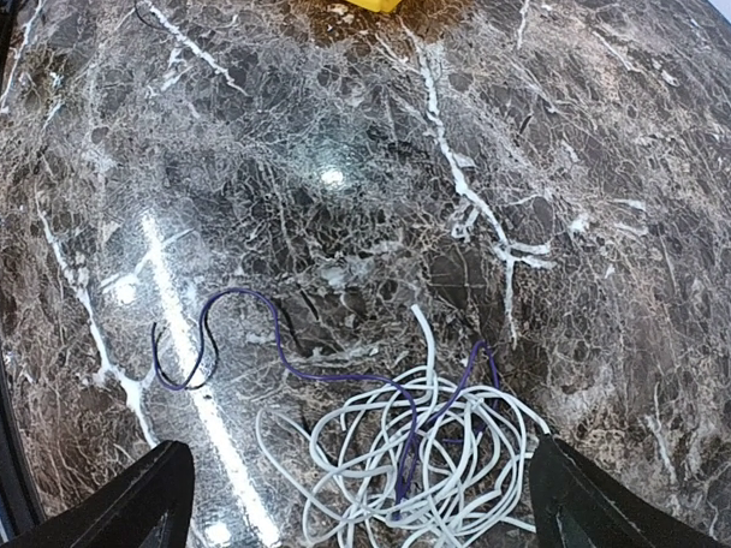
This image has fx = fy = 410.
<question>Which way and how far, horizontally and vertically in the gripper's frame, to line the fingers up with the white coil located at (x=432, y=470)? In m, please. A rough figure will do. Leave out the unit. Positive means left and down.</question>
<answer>[-0.03, 0.08]</answer>
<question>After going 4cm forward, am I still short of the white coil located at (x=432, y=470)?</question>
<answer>yes</answer>
